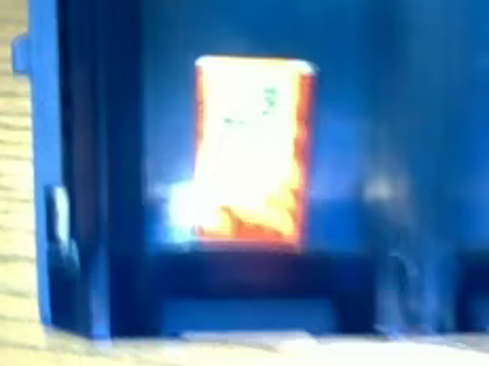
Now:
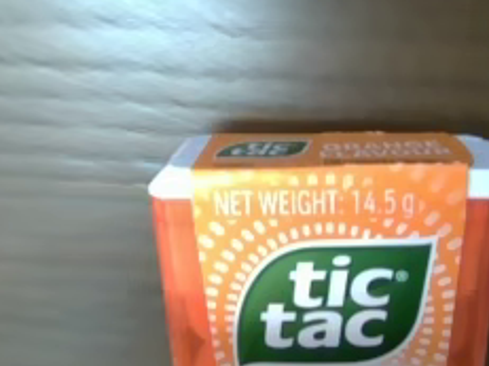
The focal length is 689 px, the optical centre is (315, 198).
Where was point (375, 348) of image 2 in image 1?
out of view
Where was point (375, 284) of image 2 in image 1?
out of view
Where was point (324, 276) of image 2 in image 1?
out of view
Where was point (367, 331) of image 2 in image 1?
out of view
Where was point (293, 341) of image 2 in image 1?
out of view
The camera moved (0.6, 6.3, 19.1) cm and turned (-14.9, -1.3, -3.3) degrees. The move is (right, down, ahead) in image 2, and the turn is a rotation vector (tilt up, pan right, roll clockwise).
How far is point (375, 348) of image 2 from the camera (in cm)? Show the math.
Match in image 1: out of view, so can't triangulate
Depth ≈ 7.5 cm
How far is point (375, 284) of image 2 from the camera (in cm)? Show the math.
Match in image 1: out of view, so can't triangulate
Depth ≈ 7.4 cm
